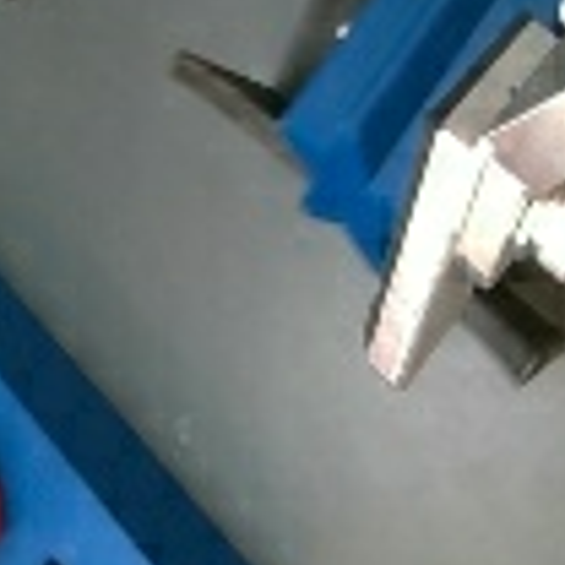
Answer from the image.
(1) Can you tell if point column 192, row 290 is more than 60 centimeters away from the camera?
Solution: No
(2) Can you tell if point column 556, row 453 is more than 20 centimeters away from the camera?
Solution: Yes
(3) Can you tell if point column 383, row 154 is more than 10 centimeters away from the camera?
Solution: Yes
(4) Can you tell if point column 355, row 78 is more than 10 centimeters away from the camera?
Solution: Yes
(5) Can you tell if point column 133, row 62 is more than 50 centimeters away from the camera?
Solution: No
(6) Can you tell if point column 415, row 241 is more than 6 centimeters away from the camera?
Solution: Yes
